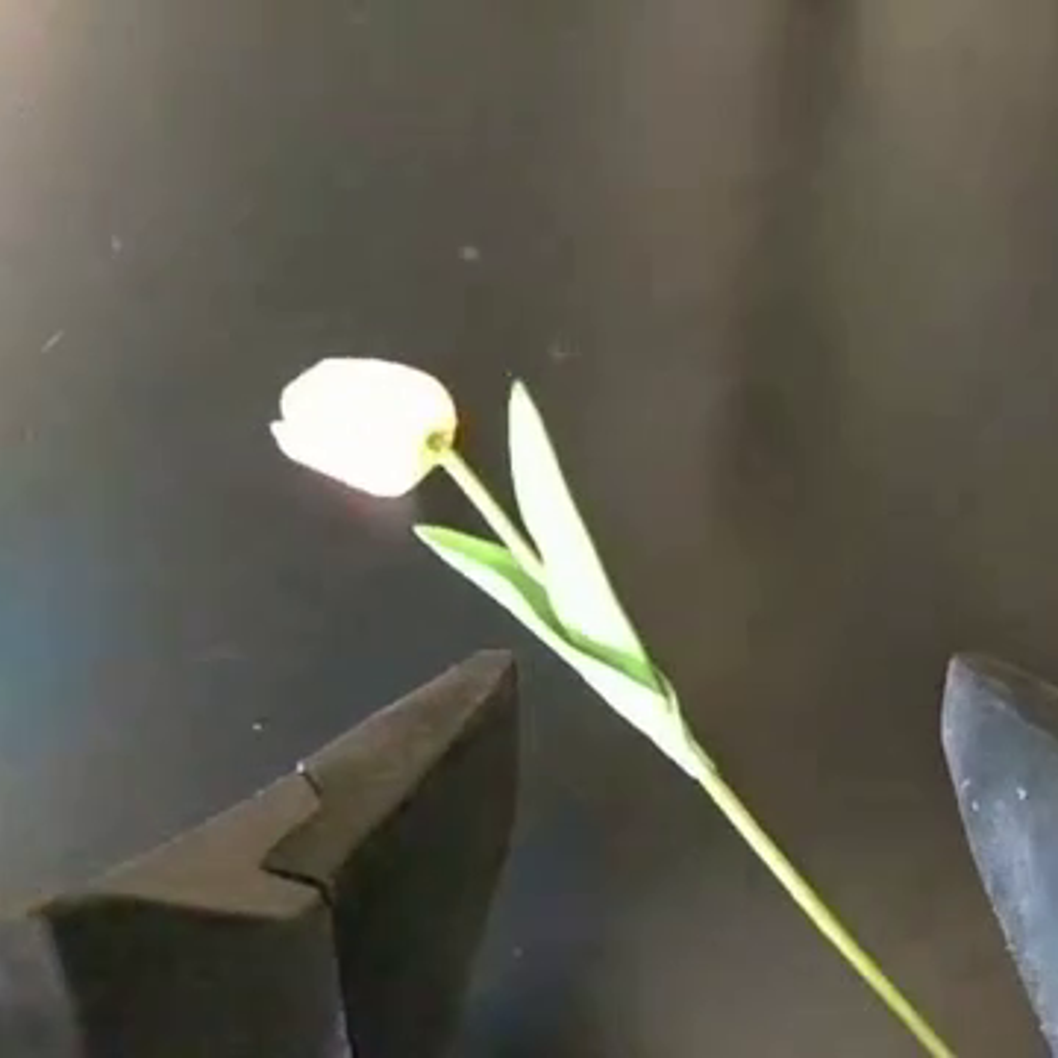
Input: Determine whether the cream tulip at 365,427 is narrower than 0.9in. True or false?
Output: False
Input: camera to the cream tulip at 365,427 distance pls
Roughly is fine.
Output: 0.26m.
